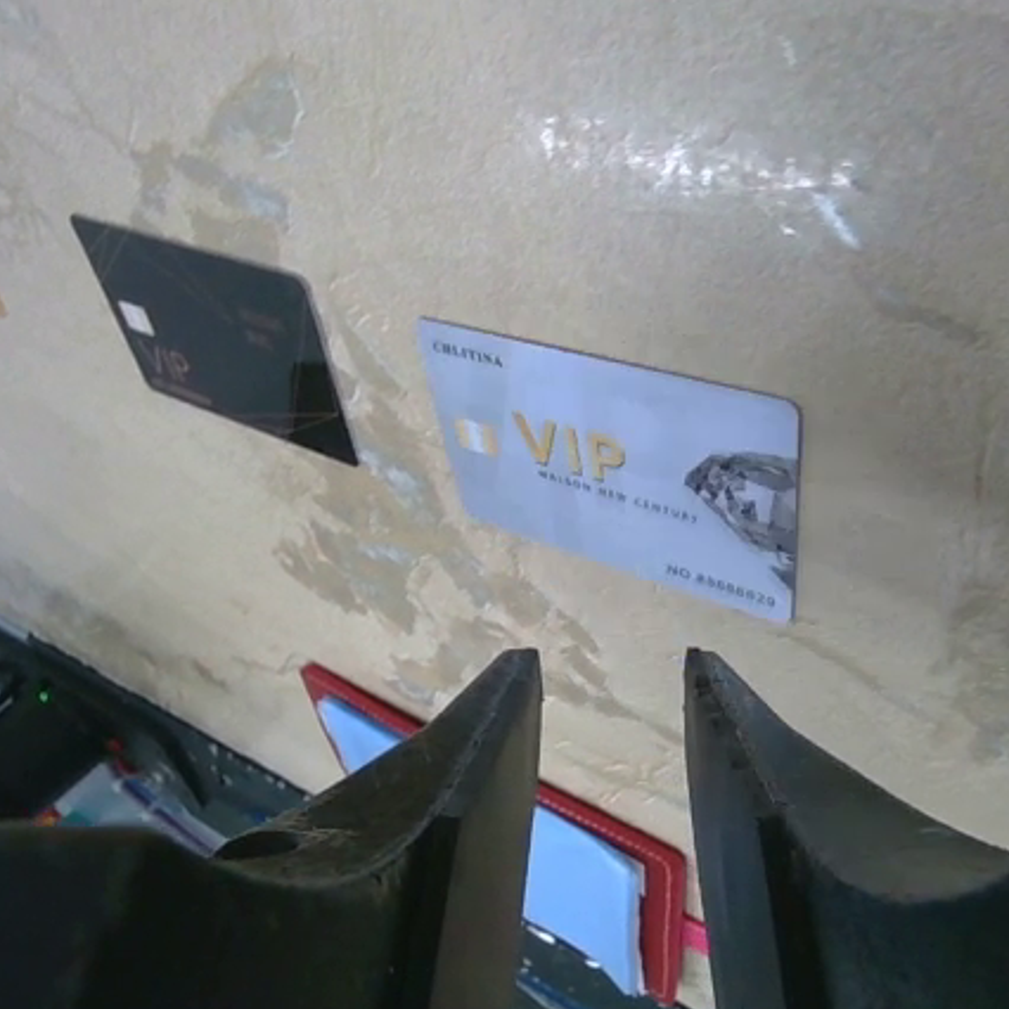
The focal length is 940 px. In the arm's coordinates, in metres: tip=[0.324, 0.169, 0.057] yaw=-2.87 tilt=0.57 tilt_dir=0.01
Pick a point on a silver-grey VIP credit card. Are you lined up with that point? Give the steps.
Silver-grey VIP credit card: at (652, 472)
Going straight down, the gripper lands at: (735, 512)
Error right in the picture ≈ -0.018 m
Error up in the picture ≈ 0.003 m
Picture right, in the arm's axes = (cos(yaw), sin(yaw)) = (cos(-2.87), sin(-2.87)) = (-0.963, -0.268)
Picture up, in the arm's axes = (-sin(yaw), cos(yaw)) = (0.268, -0.963)
Move = error right · picture right + error up · picture up = -0.018 · (-0.963, -0.268) + 0.003 · (0.268, -0.963) = (0.018, 0.002) m
Target = tip + move = (0.324, 0.169) + (0.018, 0.002) = (0.342, 0.171) m
Length of the move = √(0.018² + 0.002²) = 0.018 m
Lined up (within 0.02 m)? 0.018 < 0.02, so yes
